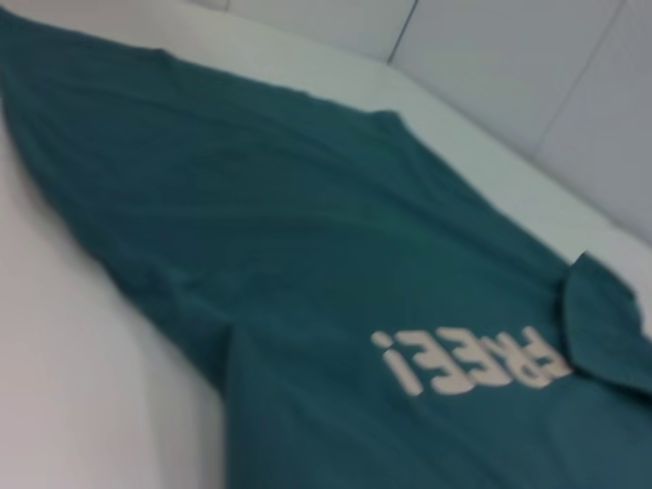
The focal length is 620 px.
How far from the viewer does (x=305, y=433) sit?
0.939 ft

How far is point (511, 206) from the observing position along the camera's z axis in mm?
783

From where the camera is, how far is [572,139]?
998 mm

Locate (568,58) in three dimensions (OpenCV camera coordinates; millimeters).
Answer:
(400, -306, 1006)

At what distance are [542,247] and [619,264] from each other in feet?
0.527

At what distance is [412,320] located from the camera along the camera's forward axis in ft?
1.395

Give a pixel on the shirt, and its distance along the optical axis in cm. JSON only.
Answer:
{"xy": [305, 233], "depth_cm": 46.9}

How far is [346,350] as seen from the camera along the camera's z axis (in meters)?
0.361

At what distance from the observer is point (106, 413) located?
0.262 metres

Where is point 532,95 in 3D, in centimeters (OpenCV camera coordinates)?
(35.8, -25.9, 105.4)

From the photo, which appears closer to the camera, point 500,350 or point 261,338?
point 261,338

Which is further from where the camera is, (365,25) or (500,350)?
(365,25)

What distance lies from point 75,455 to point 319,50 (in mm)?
976

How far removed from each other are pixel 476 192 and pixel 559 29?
1.483 feet

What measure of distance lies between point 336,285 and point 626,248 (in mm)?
571

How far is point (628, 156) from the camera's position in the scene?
0.931 metres

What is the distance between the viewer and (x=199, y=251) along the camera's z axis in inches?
15.29

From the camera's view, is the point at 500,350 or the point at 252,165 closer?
the point at 500,350
